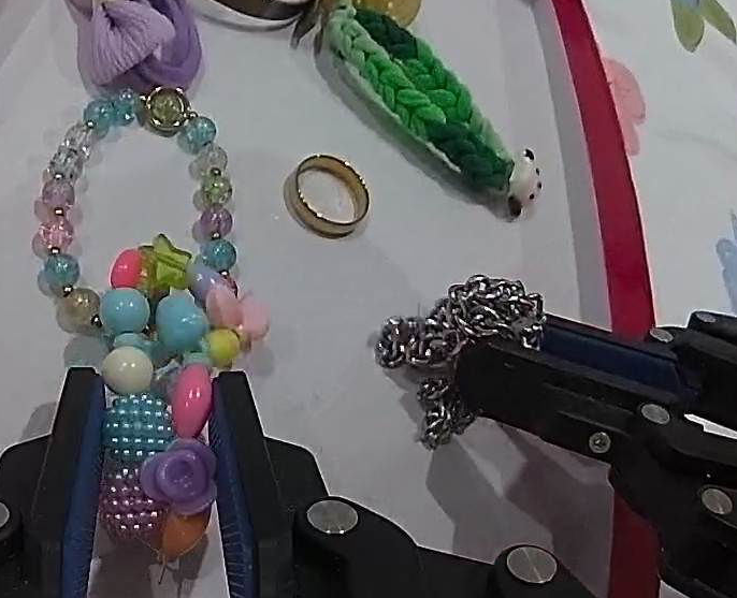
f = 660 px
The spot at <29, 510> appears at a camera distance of 7.6 centimeters.
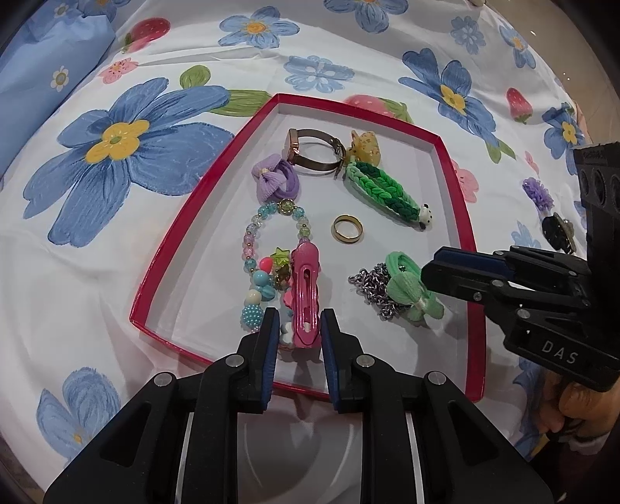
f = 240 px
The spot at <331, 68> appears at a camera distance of 30.1 centimeters.
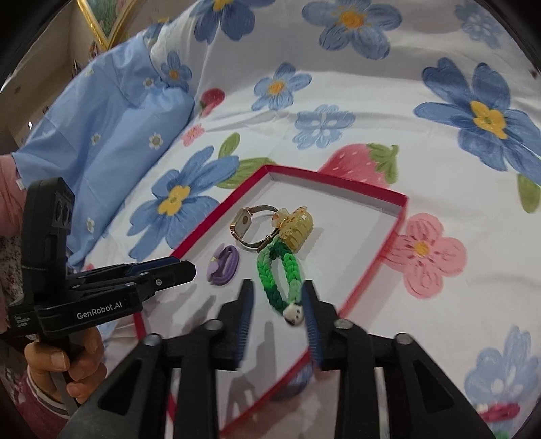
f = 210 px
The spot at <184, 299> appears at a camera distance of 22.6 centimeters.
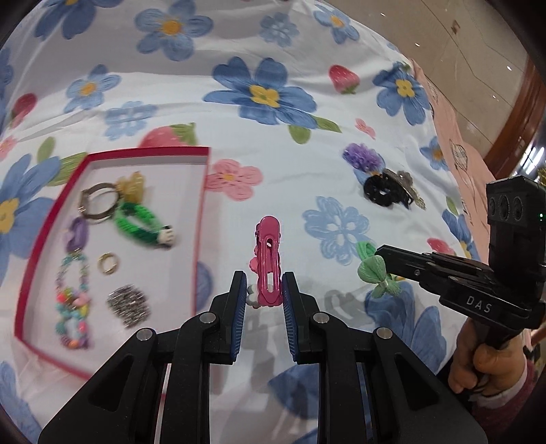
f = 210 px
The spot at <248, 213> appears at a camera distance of 24.8 centimeters.
